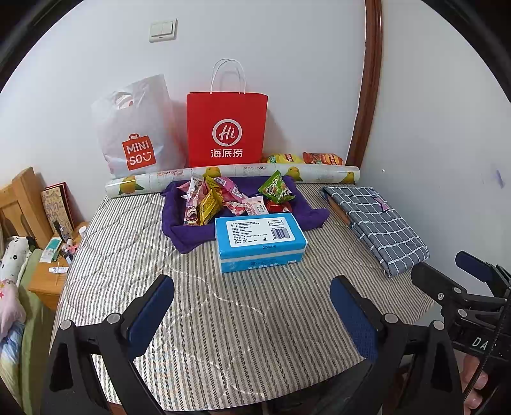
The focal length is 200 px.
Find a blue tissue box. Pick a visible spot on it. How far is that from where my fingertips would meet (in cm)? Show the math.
Where the fingertips would meet: pixel (251, 273), depth: about 13.1 cm
Blue tissue box: pixel (259, 241), depth: about 32.9 cm
Ahead = object depth - fingertip depth = 32.9 - 13.1 = 19.8 cm
Right of the fingertips: about 1.3 cm
Down from the fingertips: about -0.2 cm
Straight-line distance = sqrt(ahead^2 + right^2 + down^2) = sqrt(19.8^2 + 1.3^2 + (-0.2)^2) = 19.8 cm
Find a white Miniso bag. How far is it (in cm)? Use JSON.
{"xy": [132, 118], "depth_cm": 38.4}
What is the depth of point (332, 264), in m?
0.377
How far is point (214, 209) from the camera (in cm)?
43.4
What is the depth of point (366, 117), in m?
0.654
